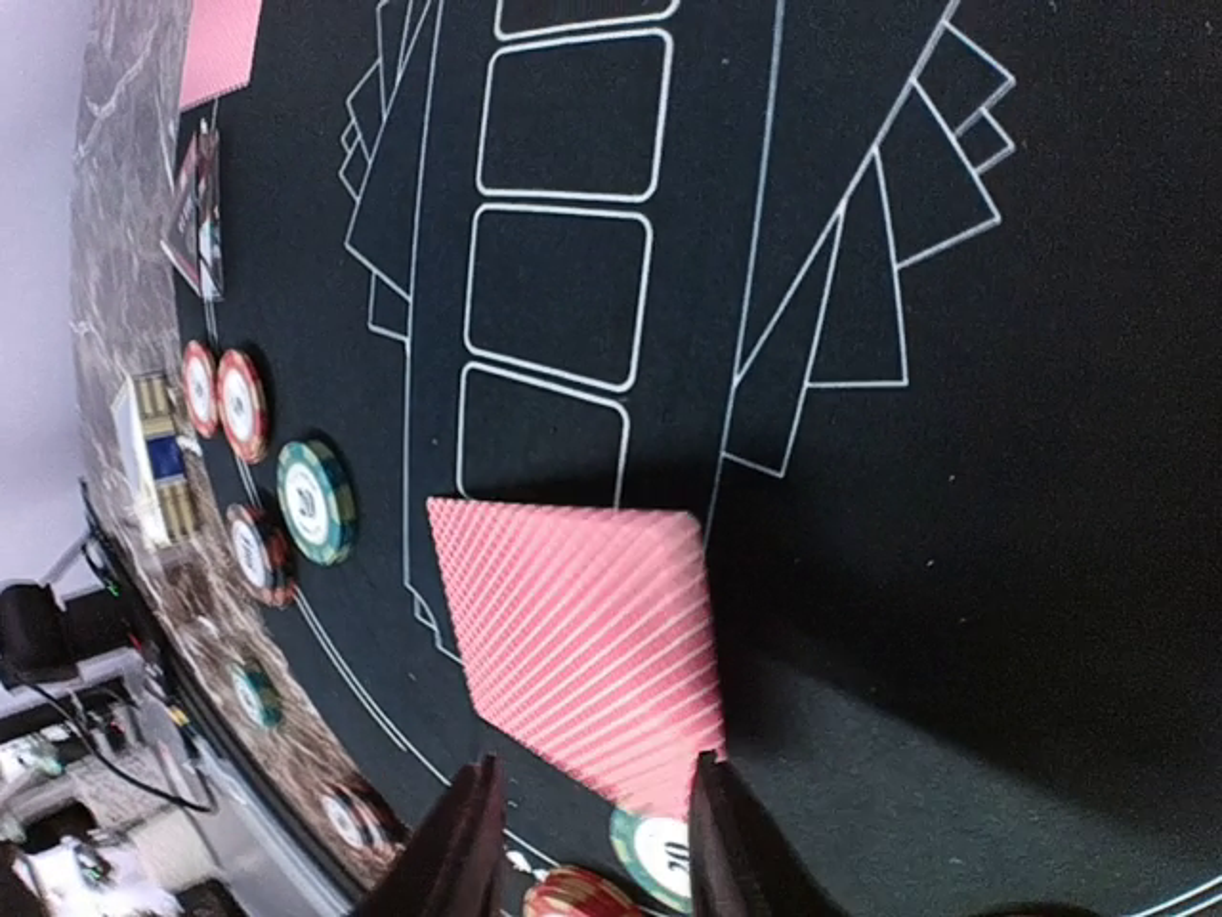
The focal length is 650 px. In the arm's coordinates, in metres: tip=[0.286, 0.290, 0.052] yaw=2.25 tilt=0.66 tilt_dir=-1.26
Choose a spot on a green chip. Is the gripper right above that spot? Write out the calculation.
Green chip: at (312, 482)
Going straight down, the gripper lands at: (676, 718)
Error right in the picture ≈ -0.131 m
Error up in the picture ≈ 0.024 m
Picture right, in the arm's axes = (cos(yaw), sin(yaw)) = (cos(2.25), sin(2.25)) = (-0.628, 0.778)
Picture up, in the arm's axes = (-sin(yaw), cos(yaw)) = (-0.778, -0.628)
Move = error right × picture right + error up × picture up = -0.131 × (-0.628, 0.778) + 0.024 × (-0.778, -0.628) = (0.064, -0.117) m
Goal = tip + move = (0.286, 0.290) + (0.064, -0.117) = (0.350, 0.173) m
Distance to move = √(0.064² + (-0.117)²) = 0.133 m
Lined up (within 0.02 m)? 0.133 ≥ 0.02, so no
